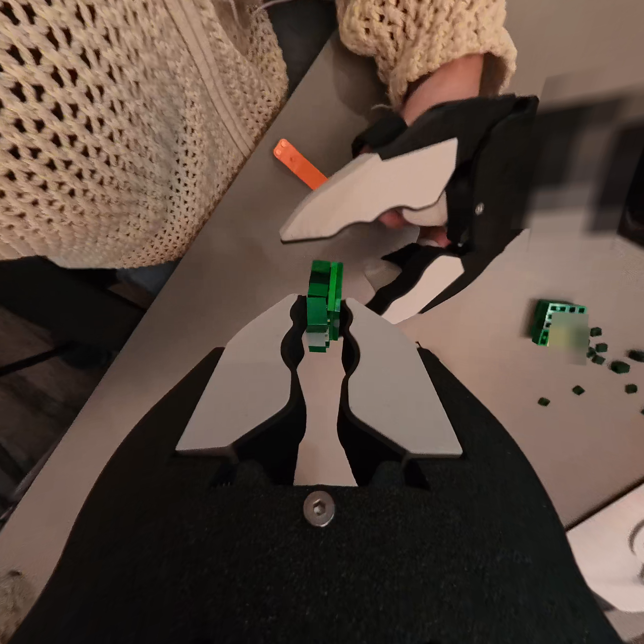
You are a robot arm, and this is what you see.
Operator: whether pixel (286,583) is farther from the viewer than pixel (428,415)
(Y/N)
Robot: N
Operator: Pixel (61,150) or pixel (428,443), farther from camera?
Robot: Pixel (61,150) sits farther back.
Operator: What's the straight distance from pixel (539,310) over to pixel (209,260)?
Robot: Straight line: 32.9 centimeters.
Operator: Need depth of pixel (209,260) from the camera.
Robot: The depth is 28.0 centimeters.
Operator: Depth to pixel (539,310), please.
Robot: It's 25.9 centimeters away.
Operator: How far does pixel (104,147) lie from the point of view of this shot?
Robot: I'd say 15.4 centimeters.
